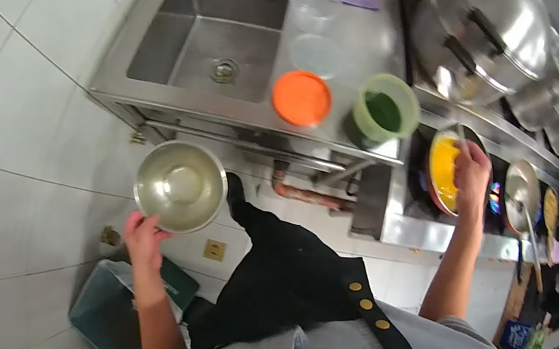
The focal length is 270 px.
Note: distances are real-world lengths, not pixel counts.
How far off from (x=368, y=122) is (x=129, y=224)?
0.51 meters

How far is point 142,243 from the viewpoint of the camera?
39.0cm

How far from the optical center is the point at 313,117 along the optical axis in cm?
66.2

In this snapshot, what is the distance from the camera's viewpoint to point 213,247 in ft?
4.38

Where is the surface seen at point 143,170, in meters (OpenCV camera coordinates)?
(-0.245, -0.005, 0.440)

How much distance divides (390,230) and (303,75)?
0.49m

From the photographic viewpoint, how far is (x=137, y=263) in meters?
0.38

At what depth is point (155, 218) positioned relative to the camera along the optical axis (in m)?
0.44

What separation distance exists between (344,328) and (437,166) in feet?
1.99

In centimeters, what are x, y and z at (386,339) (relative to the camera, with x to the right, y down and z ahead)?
(10.7, 15.8, 20.6)

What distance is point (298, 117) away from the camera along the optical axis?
0.66 m

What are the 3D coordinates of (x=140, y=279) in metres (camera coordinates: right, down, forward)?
(-0.224, 0.179, 0.375)

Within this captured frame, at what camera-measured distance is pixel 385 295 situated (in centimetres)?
134.6

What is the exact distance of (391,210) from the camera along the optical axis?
720 mm

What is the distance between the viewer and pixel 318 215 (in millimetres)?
1421
